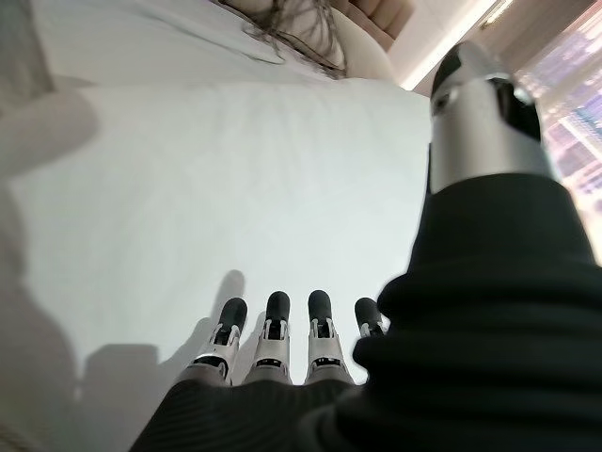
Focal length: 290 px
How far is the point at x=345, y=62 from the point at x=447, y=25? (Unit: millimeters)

1585 mm

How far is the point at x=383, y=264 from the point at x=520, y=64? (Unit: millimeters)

2838 mm

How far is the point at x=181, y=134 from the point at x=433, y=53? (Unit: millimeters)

2759 mm

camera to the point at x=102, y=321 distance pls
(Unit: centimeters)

19.1 cm

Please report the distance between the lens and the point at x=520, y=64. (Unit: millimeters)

2240 mm

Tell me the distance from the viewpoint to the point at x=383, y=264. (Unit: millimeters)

333 mm

